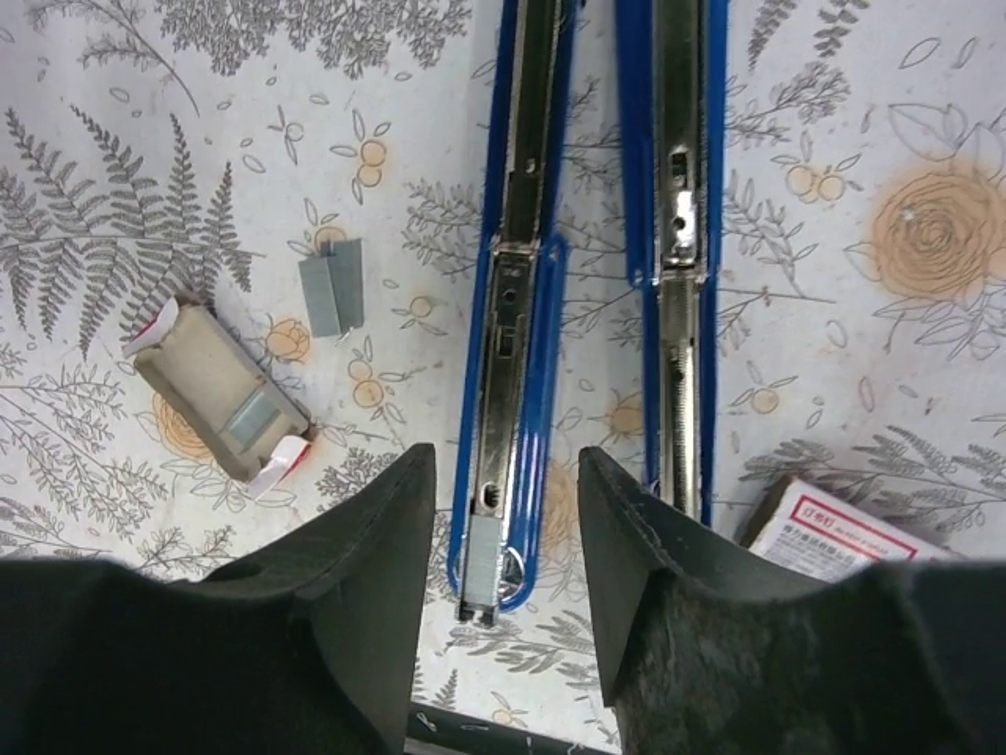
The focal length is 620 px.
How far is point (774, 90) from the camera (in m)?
0.20
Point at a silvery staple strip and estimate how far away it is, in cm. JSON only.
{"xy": [330, 276], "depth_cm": 22.9}
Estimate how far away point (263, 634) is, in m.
0.05
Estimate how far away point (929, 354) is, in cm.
21.1
